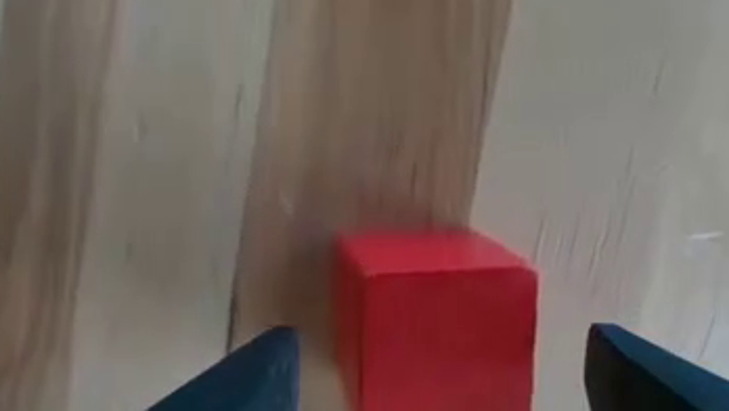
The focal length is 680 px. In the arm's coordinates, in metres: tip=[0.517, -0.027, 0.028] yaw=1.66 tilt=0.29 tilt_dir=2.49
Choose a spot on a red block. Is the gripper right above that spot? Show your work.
Red block: at (436, 288)
Spot straight below the gripper: (452, 350)
Offset right in the picture: about -0.003 m
Offset up in the picture: about 0.010 m
Picture right, in the arm's axes = (cos(yaw), sin(yaw)) = (cos(1.66), sin(1.66)) = (-0.089, 0.996)
Picture up, in the arm's axes = (-sin(yaw), cos(yaw)) = (-0.996, -0.089)
Move = offset right * picture right + offset up * picture up = -0.003 * (-0.089, 0.996) + 0.010 * (-0.996, -0.089) = (-0.010, -0.004) m
New position = tip + move = (0.517, -0.027) + (-0.010, -0.004) = (0.507, -0.031) m
Distance to move = sqrt((-0.010)^2 + (-0.004)^2) = 0.011 m
Lined up (within 0.02 m)? 0.011 < 0.02, so yes
